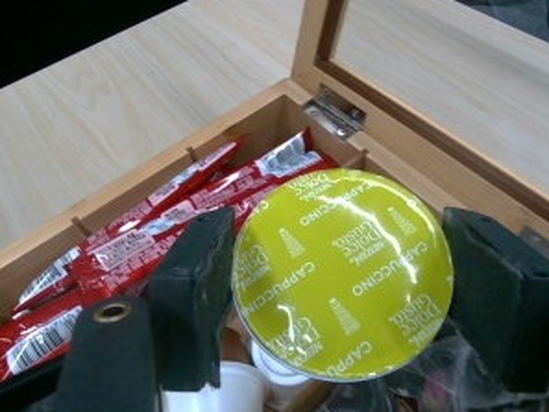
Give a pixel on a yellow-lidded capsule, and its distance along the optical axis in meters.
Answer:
(341, 272), 0.081 meters

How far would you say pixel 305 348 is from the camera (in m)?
0.077

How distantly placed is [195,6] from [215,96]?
164 mm

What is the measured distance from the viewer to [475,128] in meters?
0.311

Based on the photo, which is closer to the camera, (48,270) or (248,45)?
(48,270)

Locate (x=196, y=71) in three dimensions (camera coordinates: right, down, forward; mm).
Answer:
(-74, -130, 394)

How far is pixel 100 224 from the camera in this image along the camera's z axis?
22.1 centimetres

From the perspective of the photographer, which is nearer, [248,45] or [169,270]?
[169,270]

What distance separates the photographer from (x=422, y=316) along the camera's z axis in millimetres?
76

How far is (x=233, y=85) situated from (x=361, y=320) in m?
0.331

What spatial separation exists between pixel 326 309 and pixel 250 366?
116 millimetres

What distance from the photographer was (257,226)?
0.290 ft

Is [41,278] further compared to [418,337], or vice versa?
[41,278]

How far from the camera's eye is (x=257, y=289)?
0.084 m

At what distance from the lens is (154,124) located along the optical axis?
1.176 feet

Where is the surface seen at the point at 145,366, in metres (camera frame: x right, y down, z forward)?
(-0.016, 0.021, 0.052)

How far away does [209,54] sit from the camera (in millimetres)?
407

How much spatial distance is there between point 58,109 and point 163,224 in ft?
0.836
